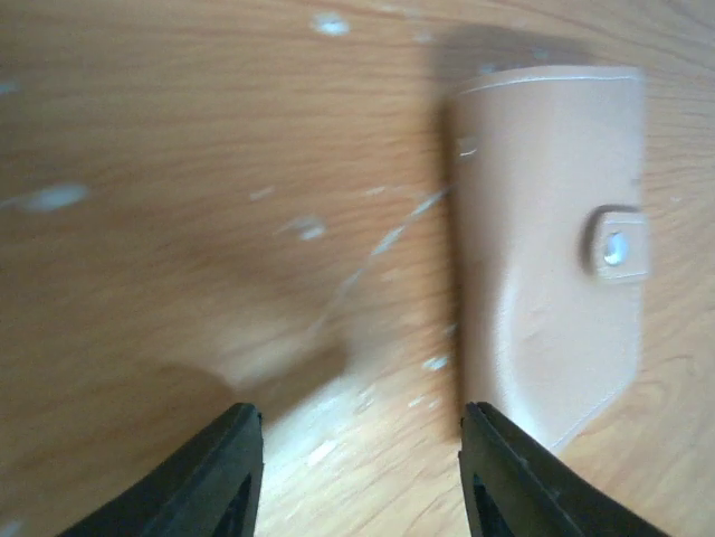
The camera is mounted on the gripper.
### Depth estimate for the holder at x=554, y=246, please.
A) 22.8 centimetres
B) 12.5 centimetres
B) 12.5 centimetres

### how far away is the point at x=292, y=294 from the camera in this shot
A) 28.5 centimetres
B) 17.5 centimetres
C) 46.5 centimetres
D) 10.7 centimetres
D) 10.7 centimetres

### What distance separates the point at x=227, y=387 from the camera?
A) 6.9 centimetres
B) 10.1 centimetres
B) 10.1 centimetres

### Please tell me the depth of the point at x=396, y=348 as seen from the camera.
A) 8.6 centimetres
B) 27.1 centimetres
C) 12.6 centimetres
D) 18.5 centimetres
C) 12.6 centimetres

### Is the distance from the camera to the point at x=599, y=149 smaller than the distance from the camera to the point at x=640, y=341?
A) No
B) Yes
B) Yes

